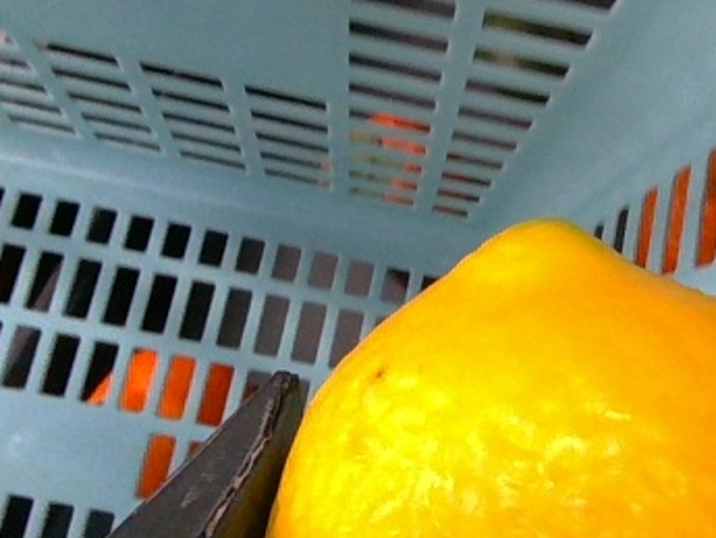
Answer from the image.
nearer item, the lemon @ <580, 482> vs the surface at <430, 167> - the lemon @ <580, 482>
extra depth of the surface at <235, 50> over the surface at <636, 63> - 4 cm
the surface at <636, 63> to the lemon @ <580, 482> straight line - 13 cm
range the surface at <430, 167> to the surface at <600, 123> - 7 cm
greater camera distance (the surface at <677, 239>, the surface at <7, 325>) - the surface at <7, 325>
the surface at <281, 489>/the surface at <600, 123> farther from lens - the surface at <600, 123>
